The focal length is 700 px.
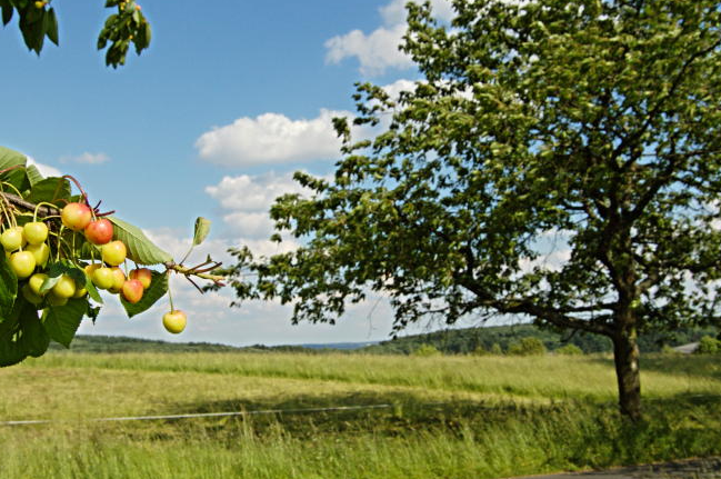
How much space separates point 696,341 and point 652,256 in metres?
53.2

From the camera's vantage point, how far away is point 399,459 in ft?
36.8

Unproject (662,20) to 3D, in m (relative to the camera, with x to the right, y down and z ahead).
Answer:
(4.99, -3.61, 11.70)

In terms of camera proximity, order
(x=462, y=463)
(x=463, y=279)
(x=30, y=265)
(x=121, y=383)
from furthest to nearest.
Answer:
(x=121, y=383), (x=463, y=279), (x=462, y=463), (x=30, y=265)

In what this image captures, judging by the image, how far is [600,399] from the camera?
2292 cm

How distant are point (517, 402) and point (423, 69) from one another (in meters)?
11.3

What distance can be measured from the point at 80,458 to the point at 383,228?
6.13 meters

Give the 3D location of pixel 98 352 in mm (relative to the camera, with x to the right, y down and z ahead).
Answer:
(-15082, 6526, 39599)

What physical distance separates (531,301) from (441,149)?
13.3ft

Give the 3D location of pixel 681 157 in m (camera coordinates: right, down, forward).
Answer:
(5.78, -1.48, 12.75)

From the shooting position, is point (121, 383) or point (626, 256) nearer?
point (626, 256)

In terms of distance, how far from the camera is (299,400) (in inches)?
907

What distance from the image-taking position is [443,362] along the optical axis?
114 ft

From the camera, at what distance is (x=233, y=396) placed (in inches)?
976

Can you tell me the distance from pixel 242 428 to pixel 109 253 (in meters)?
13.7

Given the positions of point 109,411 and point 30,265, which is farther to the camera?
point 109,411

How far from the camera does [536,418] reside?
14.1 metres

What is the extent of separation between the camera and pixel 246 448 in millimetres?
11050

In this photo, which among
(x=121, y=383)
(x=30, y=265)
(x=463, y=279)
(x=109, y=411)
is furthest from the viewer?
(x=121, y=383)

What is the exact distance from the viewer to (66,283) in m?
1.01

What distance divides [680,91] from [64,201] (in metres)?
11.9

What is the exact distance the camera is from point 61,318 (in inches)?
43.8

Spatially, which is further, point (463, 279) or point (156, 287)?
point (463, 279)
